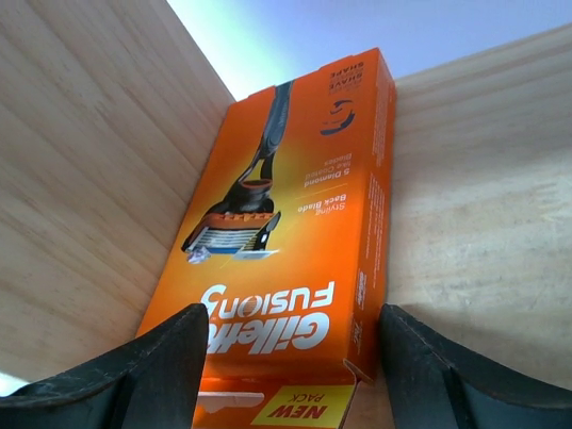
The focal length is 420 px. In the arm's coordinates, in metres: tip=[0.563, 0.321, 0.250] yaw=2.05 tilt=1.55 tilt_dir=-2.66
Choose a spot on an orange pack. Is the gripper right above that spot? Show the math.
Orange pack: pixel (279, 249)
Spot straight below the gripper: (284, 306)
Gap right in the picture ≈ -0.002 m
Gap up in the picture ≈ 0.026 m
Picture right, in the arm's axes = (cos(yaw), sin(yaw)) = (cos(2.05), sin(2.05)) = (-0.461, 0.887)
Picture up, in the arm's axes = (-sin(yaw), cos(yaw)) = (-0.887, -0.461)
Move = gap right * picture right + gap up * picture up = -0.002 * (-0.461, 0.887) + 0.026 * (-0.887, -0.461) = (-0.022, -0.014) m
New position = tip + move = (0.563, 0.321) + (-0.022, -0.014) = (0.541, 0.307) m
Distance to move = sqrt((-0.022)^2 + (-0.014)^2) = 0.026 m
Lined up (within 0.02 m)? 0.026 >= 0.02, so no
